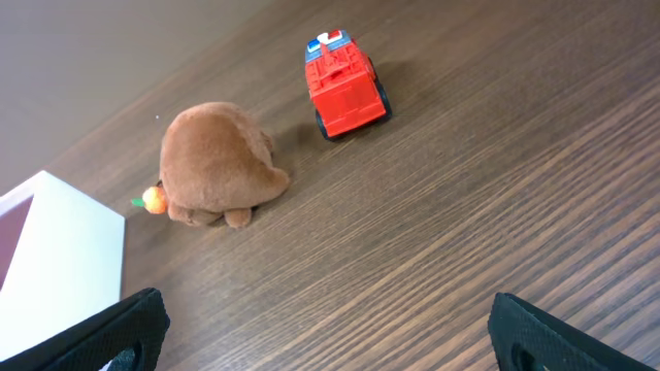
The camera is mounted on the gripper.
Q1. From the camera's view, which way, right or left, would the gripper need to slide to meet the brown plush?
A1. Left

Q2. Counting the brown plush and the red toy fire truck, how many lie further right in the image than the red toy fire truck: none or one?
A2. None

